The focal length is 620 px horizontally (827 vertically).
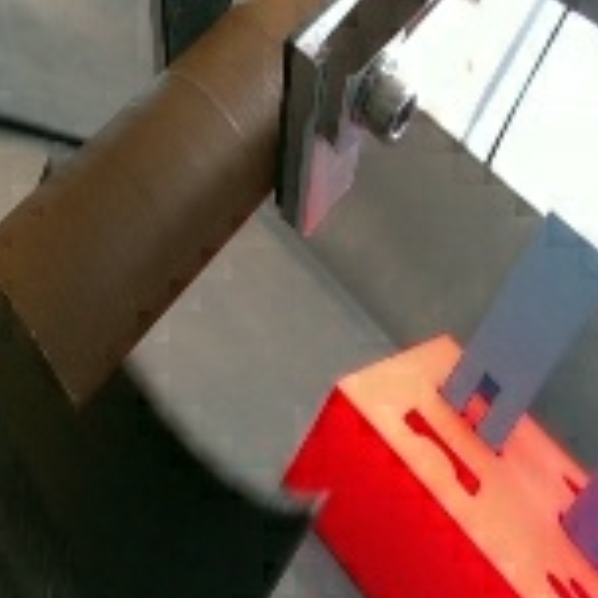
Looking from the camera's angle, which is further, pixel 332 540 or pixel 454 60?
pixel 454 60

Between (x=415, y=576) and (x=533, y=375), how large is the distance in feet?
0.403

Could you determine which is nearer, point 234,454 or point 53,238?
point 53,238

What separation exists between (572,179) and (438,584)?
0.441m

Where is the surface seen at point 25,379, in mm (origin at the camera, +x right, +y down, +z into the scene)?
(-91, 20, 196)

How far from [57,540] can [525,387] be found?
0.262 meters

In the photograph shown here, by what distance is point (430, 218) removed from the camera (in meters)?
0.581

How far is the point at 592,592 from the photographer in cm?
31.3

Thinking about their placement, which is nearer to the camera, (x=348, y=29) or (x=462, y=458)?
(x=348, y=29)

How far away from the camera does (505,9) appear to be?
0.616 metres

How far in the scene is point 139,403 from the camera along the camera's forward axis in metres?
0.175

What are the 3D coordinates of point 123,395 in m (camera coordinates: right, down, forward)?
(-0.052, 0.021, 0.177)

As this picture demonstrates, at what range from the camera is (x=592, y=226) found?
0.611m

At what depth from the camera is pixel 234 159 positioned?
12.1 cm

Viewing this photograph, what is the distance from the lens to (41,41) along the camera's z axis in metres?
0.395

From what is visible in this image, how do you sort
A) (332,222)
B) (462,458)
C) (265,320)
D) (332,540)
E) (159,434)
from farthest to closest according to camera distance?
(332,222)
(265,320)
(462,458)
(332,540)
(159,434)

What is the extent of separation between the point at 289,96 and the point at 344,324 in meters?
0.417

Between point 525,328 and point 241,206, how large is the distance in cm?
26.6

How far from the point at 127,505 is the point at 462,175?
46.4cm

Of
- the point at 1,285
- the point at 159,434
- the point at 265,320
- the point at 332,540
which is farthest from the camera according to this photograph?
the point at 265,320

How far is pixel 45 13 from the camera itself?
400mm

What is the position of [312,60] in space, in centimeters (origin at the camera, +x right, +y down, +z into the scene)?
(0.2, -3.2, 10.9)

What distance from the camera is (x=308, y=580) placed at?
0.885 ft
